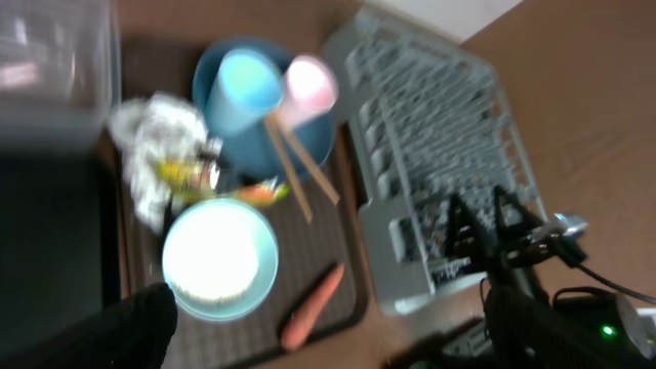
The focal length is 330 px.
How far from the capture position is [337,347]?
1.442 feet

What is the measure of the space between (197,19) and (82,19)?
0.609 feet

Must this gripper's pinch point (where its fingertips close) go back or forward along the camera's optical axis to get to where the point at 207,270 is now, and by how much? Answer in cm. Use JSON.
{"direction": "forward", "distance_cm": 26.5}

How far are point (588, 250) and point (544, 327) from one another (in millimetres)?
956

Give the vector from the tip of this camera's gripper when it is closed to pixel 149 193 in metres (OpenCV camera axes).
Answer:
(-0.182, -0.026, 0.238)

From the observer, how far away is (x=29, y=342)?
268 mm

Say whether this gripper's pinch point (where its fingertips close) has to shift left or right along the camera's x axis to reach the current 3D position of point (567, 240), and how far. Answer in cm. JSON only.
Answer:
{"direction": "right", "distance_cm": 25.8}

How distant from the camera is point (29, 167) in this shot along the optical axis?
30.3 cm

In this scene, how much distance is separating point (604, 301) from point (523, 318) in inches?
14.03

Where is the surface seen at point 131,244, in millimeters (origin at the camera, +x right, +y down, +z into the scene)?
(-200, 60, 332)

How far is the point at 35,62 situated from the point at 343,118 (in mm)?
394

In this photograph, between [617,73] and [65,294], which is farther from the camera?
[617,73]

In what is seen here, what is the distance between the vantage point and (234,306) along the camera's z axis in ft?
1.16

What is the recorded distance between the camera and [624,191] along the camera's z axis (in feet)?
2.50

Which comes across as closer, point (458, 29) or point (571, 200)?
point (571, 200)

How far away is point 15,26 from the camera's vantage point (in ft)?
0.99

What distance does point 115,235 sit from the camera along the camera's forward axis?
1.073ft

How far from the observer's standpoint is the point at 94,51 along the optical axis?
33.2 centimetres

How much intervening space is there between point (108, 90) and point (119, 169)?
0.306ft

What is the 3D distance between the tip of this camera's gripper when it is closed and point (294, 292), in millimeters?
349

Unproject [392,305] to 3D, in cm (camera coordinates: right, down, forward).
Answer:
(9.3, 18.3, 50.3)

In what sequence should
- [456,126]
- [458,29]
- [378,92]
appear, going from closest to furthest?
[378,92] < [456,126] < [458,29]

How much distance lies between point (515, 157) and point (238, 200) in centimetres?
74.7

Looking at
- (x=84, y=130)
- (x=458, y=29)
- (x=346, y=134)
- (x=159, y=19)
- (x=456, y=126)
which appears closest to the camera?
(x=84, y=130)

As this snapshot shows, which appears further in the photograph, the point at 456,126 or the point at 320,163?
the point at 456,126

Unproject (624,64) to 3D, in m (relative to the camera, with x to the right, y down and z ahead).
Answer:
(0.680, -0.280, 0.763)

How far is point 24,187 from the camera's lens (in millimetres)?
297
